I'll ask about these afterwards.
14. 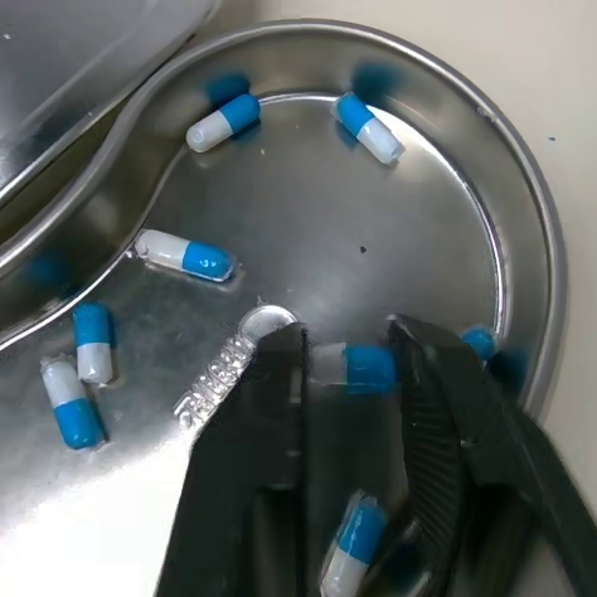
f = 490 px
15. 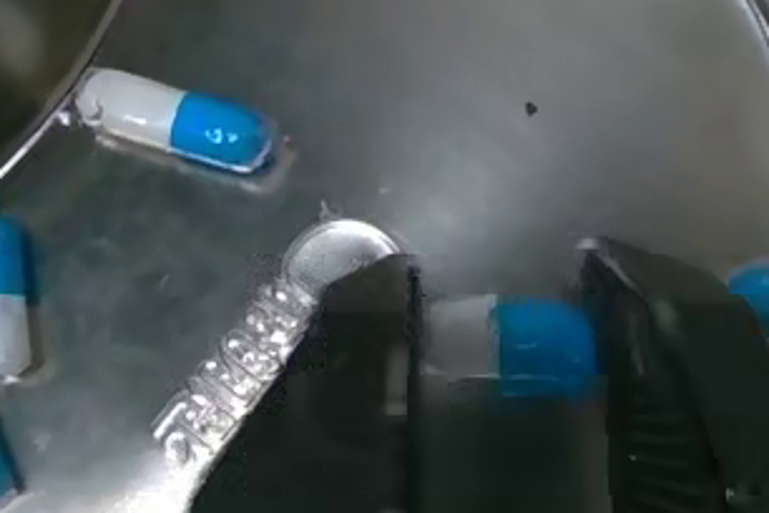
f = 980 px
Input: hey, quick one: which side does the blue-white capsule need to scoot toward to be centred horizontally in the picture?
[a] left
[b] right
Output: [b]
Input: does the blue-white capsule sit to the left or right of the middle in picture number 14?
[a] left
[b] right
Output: [a]
